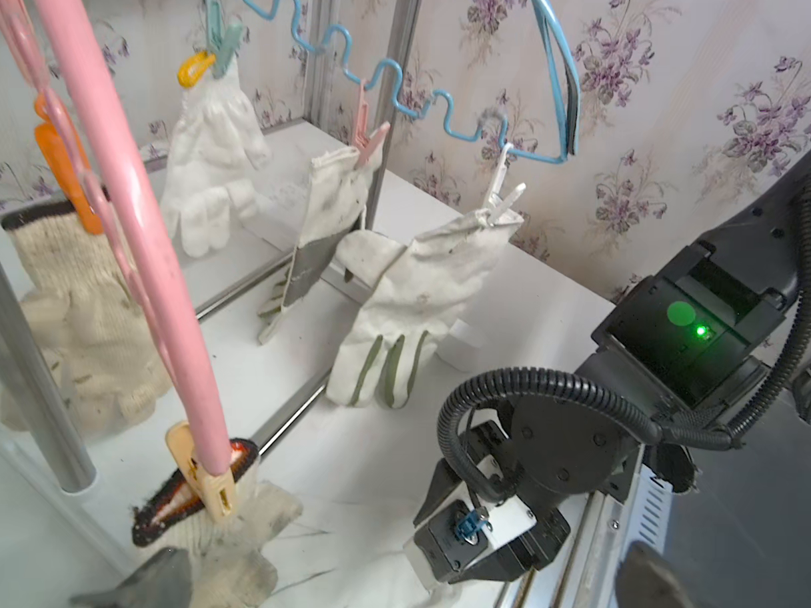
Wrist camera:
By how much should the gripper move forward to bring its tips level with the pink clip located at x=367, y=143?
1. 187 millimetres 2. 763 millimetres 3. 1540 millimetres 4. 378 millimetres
4.
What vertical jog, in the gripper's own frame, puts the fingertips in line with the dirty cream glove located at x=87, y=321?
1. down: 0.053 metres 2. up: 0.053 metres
1.
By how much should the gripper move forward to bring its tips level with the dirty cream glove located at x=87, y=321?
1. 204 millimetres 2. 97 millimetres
1.
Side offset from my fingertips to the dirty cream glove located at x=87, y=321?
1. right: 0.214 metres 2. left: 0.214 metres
2.
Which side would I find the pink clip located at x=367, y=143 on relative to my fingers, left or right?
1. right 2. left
2.
